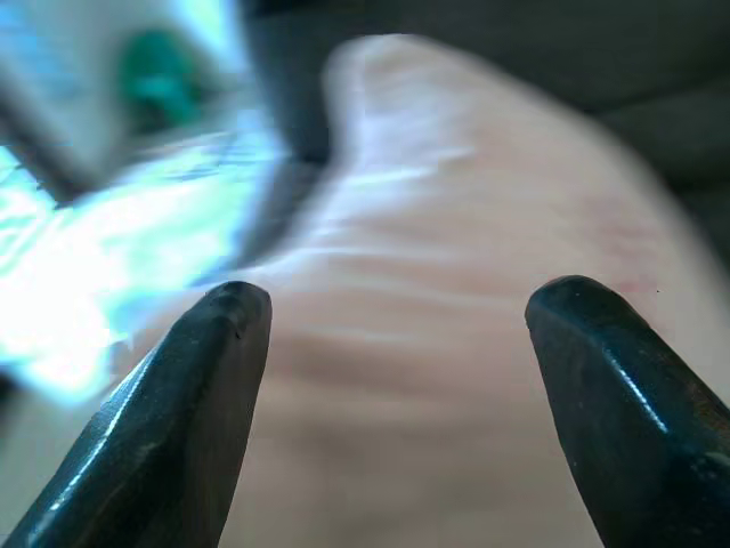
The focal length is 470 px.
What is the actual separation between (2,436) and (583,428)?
957mm

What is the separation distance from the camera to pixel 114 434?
0.185 ft

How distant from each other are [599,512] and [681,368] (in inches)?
1.06

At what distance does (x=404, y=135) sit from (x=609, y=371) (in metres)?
0.250

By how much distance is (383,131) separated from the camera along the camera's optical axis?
0.312m

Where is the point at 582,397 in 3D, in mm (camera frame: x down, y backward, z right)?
(21, -76, 36)

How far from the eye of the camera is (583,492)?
80 mm

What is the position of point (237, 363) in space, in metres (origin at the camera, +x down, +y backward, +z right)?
(0.016, -0.077, -0.022)

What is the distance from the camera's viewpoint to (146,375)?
0.064m

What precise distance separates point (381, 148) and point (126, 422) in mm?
259

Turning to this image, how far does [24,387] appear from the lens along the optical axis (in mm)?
806

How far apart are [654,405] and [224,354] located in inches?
2.39

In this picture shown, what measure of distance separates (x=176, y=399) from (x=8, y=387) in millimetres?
994

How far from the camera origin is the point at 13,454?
0.722 meters

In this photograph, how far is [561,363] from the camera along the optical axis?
3.33 inches

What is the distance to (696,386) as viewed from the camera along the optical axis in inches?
2.43

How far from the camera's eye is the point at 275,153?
0.701 metres

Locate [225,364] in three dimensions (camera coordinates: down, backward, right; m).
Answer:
(0.014, -0.070, -0.022)
